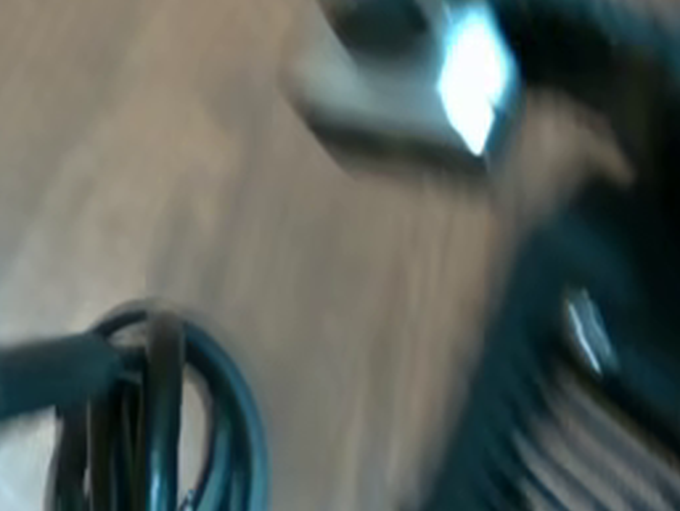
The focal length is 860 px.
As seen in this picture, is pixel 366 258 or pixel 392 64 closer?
pixel 392 64

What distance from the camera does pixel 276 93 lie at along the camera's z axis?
448 millimetres

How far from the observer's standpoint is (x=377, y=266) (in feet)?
1.405

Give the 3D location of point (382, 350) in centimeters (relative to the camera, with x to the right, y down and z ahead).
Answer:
(1.8, 4.4, 41.1)

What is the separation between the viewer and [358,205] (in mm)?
439

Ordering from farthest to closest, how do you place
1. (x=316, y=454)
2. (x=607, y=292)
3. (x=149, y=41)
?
(x=149, y=41), (x=316, y=454), (x=607, y=292)

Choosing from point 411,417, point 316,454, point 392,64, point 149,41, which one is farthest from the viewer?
point 149,41

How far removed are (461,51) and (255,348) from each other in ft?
0.811

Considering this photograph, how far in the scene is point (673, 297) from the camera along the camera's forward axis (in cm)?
13.5

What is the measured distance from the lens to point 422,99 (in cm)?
16.6

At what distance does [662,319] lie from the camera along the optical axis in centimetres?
13.5

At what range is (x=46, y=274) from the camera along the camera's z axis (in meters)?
0.364

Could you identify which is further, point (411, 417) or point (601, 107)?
point (411, 417)

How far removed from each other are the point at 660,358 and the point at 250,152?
31.4 centimetres

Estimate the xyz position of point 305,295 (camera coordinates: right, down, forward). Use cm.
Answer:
(-1.7, 1.9, 40.8)

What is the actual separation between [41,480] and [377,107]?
0.764 feet

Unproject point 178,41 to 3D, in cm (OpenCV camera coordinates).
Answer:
(-8.3, -11.1, 44.0)

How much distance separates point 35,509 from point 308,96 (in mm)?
227

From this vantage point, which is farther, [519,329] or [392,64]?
[392,64]

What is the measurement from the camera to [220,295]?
1.284 ft

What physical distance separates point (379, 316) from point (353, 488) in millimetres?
83

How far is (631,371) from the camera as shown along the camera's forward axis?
134 mm

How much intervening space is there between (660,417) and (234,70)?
0.349m
